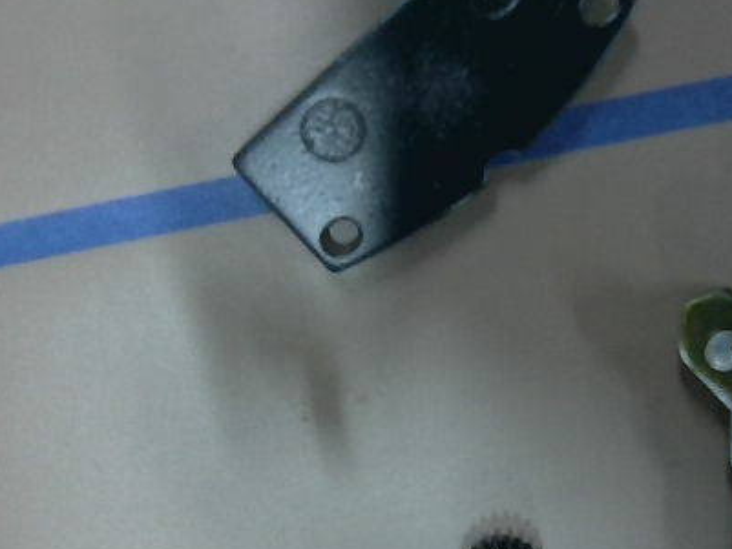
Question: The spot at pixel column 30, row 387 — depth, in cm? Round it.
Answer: 21cm.

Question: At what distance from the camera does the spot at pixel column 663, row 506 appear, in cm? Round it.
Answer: 20cm.

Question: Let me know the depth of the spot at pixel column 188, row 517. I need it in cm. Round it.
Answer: 21cm.

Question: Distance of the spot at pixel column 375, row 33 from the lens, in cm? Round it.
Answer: 17cm.

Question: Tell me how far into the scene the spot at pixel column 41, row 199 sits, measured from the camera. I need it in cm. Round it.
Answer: 20cm.

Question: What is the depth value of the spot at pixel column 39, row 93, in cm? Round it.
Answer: 19cm.

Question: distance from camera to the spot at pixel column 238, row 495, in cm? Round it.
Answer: 21cm.

